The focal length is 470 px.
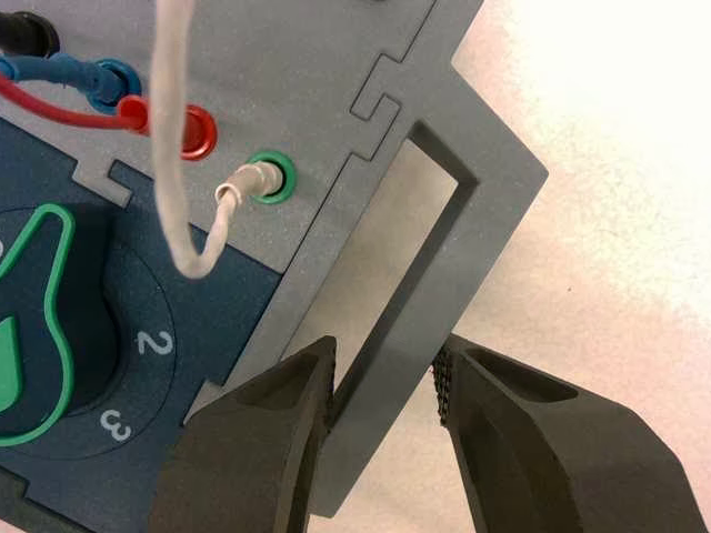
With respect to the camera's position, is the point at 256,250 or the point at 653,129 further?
the point at 653,129

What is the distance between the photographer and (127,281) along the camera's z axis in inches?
4.95

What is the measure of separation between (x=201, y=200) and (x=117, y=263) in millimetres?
28

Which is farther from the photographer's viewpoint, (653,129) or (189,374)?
(653,129)

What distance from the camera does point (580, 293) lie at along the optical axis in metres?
0.21

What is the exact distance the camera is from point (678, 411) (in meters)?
0.22

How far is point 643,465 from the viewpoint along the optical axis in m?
0.07

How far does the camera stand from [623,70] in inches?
7.60

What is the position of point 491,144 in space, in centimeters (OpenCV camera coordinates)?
(3.4, -3.0, 11.7)

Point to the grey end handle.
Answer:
(423, 278)

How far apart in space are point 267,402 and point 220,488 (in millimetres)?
21

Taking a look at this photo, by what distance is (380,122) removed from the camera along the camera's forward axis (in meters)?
0.12

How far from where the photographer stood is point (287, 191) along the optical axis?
0.391 ft

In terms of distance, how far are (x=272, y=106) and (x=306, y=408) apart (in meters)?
0.07

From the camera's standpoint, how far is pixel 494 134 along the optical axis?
11.7cm

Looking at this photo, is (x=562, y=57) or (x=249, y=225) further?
(x=562, y=57)

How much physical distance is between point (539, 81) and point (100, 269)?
178 mm

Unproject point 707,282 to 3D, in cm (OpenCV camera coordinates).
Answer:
(15.6, 0.7, 20.7)
